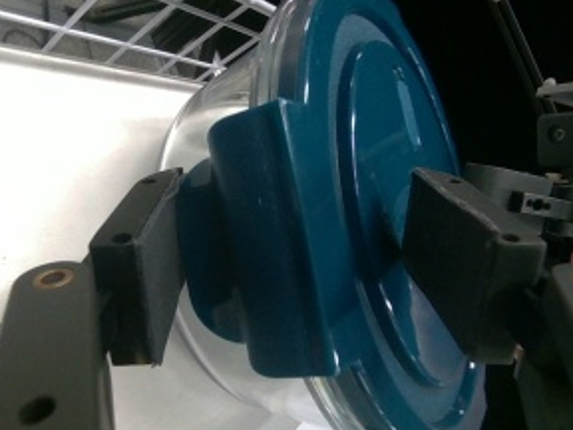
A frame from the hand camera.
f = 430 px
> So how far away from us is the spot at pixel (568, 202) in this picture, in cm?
Its depth is about 17.7 centimetres.
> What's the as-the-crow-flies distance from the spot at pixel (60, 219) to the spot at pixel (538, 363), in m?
Roughly 0.116 metres in a straight line.
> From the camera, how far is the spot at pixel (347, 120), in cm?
I'd estimate 10.1 centimetres.
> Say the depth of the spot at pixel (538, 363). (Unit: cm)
That's 7.0 centimetres.
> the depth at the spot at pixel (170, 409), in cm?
About 11.9 centimetres.
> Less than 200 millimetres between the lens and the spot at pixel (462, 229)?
Yes.
